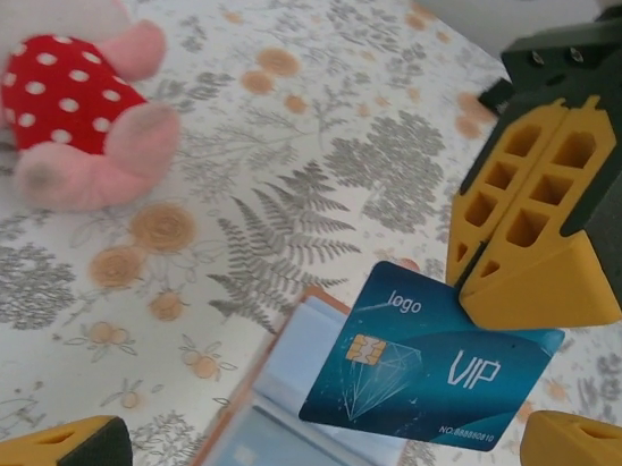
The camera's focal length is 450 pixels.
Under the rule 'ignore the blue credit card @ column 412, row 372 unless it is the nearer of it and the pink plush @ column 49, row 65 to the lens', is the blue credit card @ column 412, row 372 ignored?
no
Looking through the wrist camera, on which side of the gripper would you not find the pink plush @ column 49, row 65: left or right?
right
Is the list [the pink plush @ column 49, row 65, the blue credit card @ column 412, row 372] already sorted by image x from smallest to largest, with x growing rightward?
yes
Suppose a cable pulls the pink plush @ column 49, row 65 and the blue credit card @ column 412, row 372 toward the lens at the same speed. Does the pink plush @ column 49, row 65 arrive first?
no
